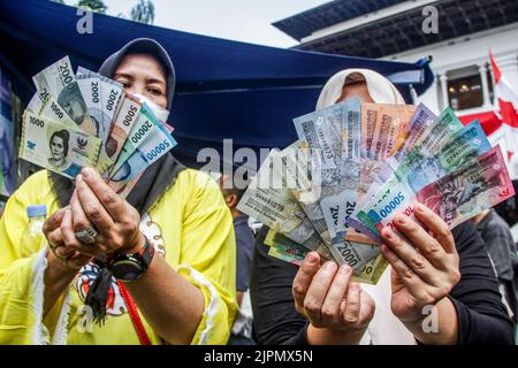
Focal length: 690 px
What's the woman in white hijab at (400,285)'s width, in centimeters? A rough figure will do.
42

